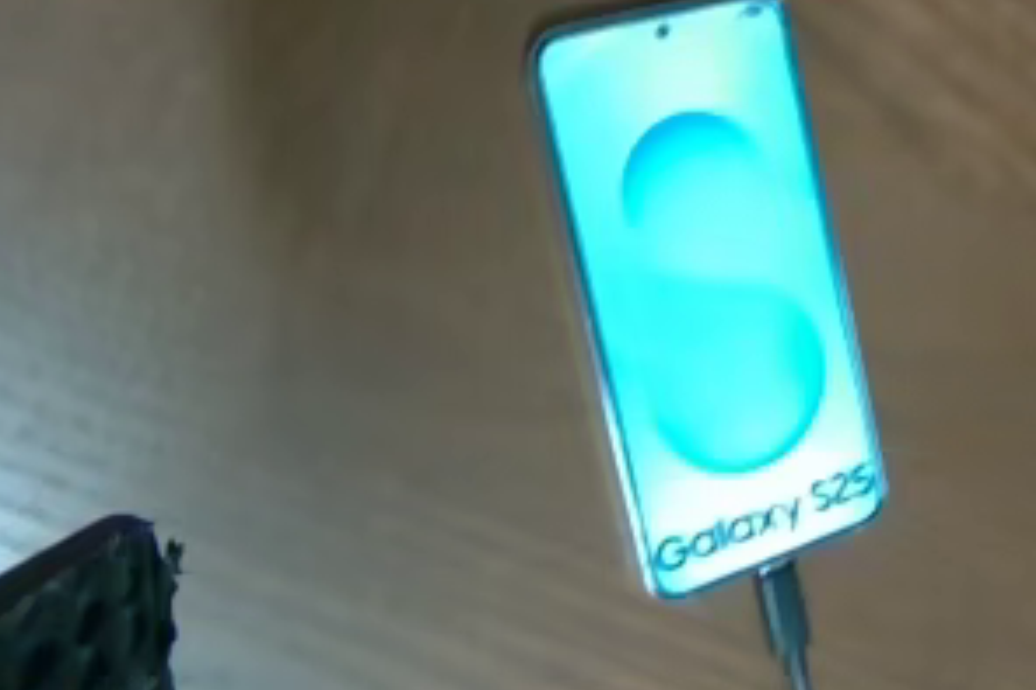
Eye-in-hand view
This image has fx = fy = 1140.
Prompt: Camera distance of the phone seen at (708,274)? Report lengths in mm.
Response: ~287 mm.

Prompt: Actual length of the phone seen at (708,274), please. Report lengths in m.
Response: ~0.146 m.

